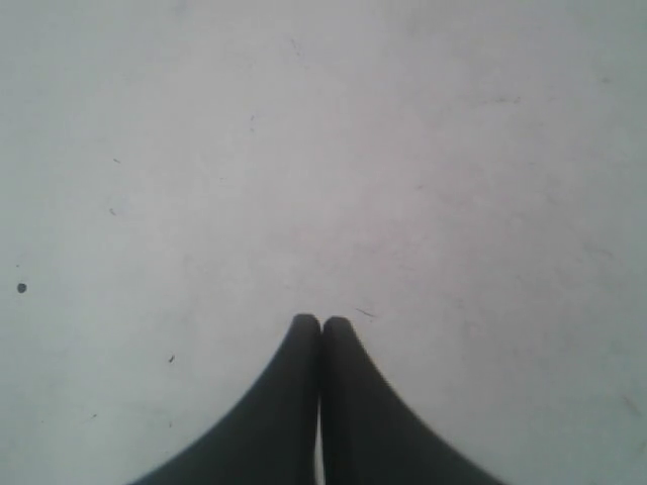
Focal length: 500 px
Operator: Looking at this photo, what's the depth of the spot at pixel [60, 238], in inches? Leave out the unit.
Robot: 8.4
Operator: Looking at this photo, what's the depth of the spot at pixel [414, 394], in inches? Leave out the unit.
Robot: 7.2
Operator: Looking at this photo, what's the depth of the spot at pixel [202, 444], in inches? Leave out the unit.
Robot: 2.6
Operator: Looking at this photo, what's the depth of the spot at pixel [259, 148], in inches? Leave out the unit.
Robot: 8.2
